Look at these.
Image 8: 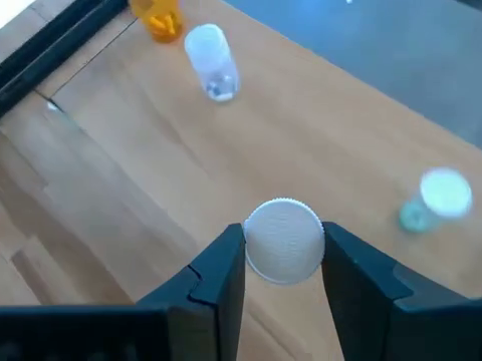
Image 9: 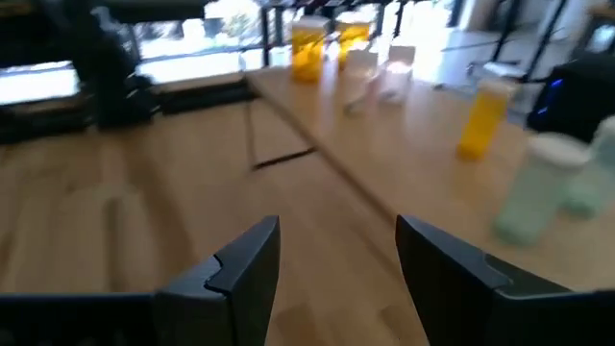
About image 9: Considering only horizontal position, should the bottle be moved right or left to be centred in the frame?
Left.

